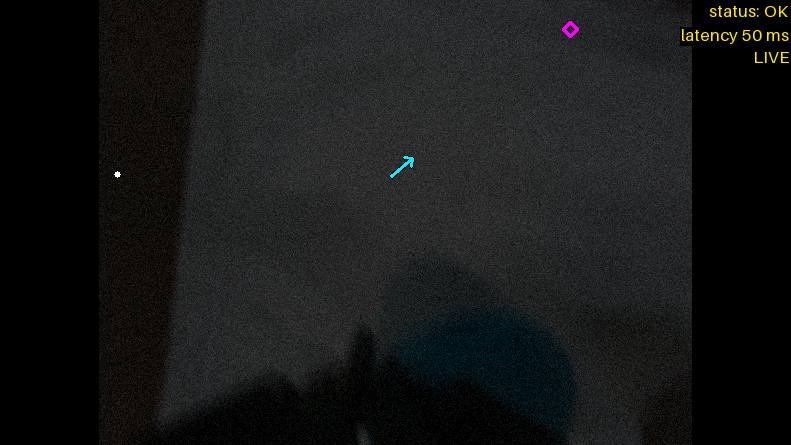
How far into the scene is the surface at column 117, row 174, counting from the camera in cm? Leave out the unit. 33.6
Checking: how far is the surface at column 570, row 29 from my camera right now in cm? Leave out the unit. 29.2
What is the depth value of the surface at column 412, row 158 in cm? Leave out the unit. 32.3
